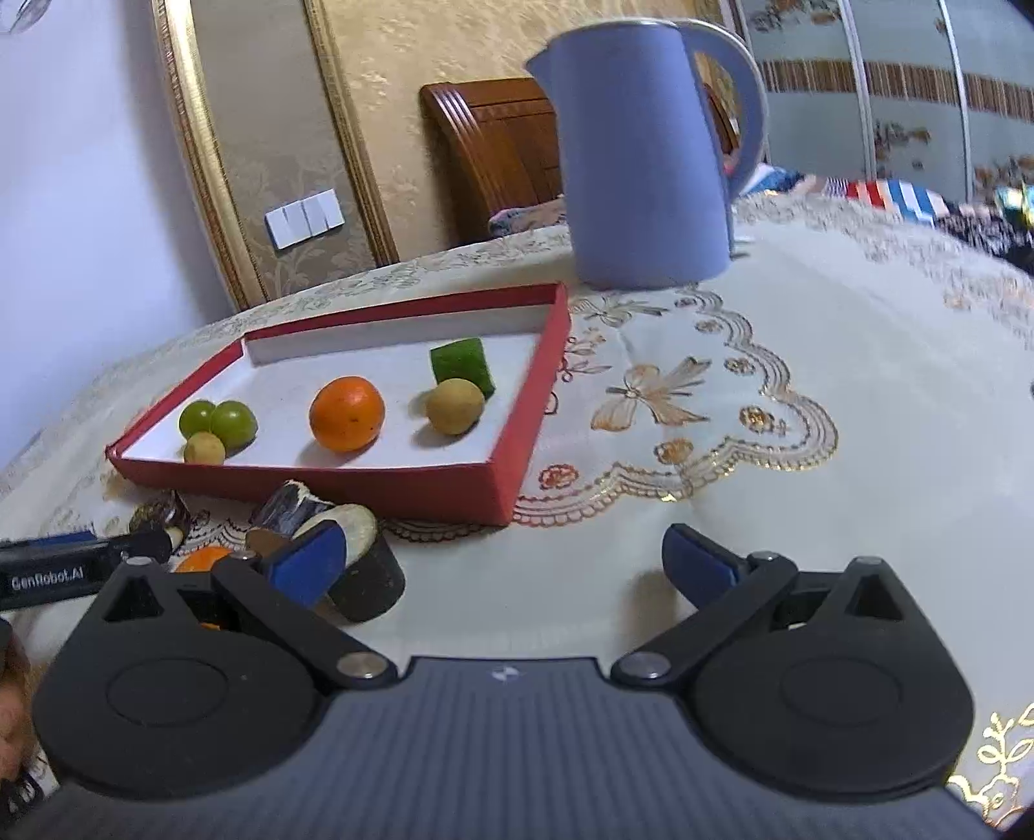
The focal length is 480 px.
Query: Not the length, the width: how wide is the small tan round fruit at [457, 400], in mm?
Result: ~30 mm.
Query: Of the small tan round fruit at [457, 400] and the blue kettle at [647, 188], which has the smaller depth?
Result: The small tan round fruit.
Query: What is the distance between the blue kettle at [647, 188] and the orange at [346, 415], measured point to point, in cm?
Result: ~28.3 cm.
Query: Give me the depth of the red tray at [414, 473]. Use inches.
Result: ~7.1 in.
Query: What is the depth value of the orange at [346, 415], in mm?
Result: ~242 mm.
